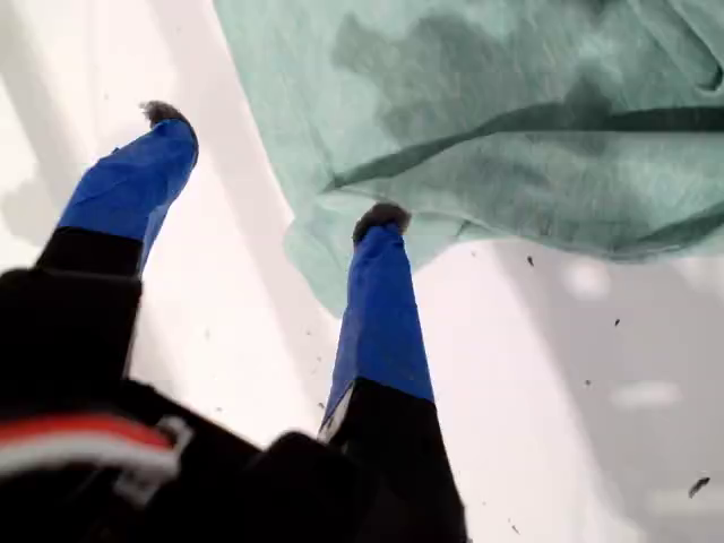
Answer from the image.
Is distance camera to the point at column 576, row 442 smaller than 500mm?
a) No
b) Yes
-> b
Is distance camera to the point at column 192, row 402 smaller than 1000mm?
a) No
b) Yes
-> b
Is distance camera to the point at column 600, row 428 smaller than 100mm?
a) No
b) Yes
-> a
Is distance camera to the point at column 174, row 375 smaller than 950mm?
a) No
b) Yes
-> b
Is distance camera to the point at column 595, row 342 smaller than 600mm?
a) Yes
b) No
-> a
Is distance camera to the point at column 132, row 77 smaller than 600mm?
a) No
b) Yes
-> b
